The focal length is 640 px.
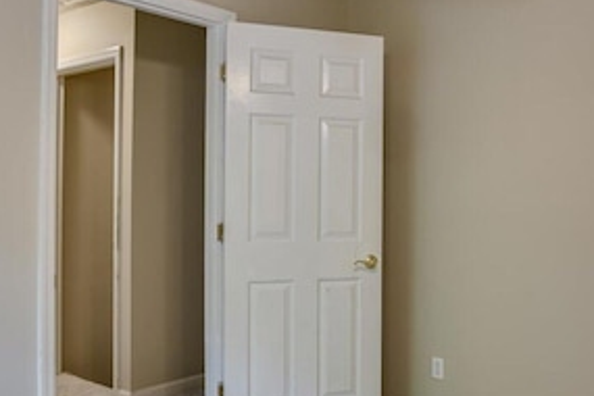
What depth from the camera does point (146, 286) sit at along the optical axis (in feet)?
13.5

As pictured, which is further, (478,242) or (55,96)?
(478,242)

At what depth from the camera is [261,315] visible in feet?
10.2

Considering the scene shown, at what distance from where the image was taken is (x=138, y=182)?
411 cm

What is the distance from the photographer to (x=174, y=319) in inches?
167

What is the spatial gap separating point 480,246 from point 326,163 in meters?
0.89

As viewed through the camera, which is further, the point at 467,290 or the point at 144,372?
the point at 144,372

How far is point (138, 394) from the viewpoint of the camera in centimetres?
406

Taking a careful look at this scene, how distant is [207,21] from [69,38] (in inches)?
66.8

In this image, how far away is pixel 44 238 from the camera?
8.37 ft

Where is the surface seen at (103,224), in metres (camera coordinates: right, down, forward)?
(-1.24, 0.17, 4.59)

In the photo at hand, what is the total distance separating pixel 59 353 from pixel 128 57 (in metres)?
2.12

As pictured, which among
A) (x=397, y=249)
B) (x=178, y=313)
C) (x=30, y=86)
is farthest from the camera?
(x=178, y=313)

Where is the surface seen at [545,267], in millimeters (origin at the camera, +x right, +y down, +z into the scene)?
(1195, 339, 2913)

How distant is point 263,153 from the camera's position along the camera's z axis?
122 inches

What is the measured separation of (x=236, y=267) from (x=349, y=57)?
1158mm

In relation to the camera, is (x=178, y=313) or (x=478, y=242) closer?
(x=478, y=242)

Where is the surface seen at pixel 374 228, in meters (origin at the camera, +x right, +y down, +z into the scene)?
(0.40, 0.15, 3.25)

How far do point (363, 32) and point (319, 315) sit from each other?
165cm

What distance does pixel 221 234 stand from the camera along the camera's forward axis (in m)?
3.12

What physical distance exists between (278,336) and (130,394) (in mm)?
1354

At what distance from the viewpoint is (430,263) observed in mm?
3366

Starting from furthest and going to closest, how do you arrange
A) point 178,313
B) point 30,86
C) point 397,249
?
point 178,313 > point 397,249 > point 30,86
